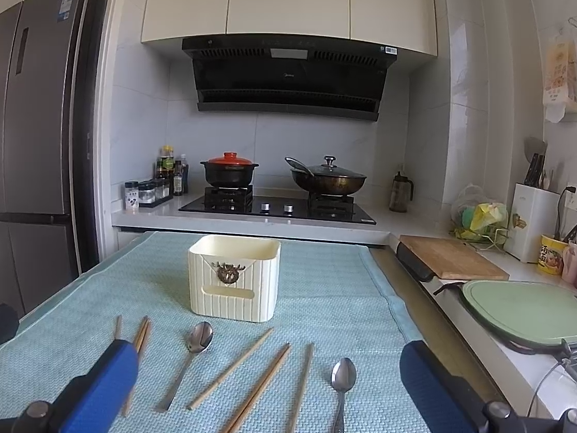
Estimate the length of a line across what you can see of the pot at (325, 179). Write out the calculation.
Physical span ≈ 29.9 cm
Opposite edges: (292, 175), (364, 175)
Apparent span = 364 - 292 = 72 px
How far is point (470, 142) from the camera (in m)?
1.01
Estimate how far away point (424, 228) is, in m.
1.15
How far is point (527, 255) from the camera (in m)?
0.79
